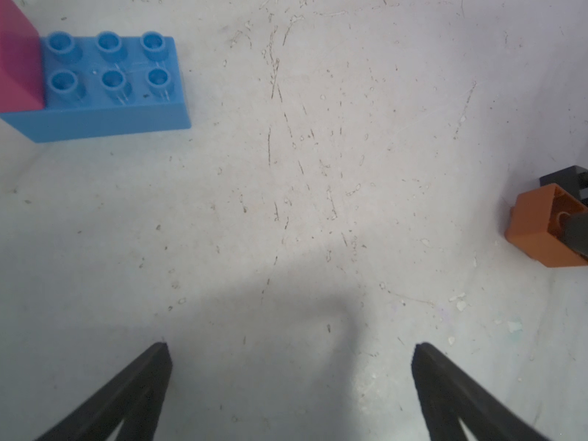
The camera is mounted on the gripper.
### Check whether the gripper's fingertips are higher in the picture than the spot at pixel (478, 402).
yes

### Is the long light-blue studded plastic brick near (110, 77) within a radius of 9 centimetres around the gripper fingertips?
no

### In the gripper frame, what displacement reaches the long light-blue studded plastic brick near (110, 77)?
left by 7.2 centimetres, up by 9.0 centimetres, forward by 4.7 centimetres

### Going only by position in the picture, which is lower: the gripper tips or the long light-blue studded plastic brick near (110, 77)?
the gripper tips

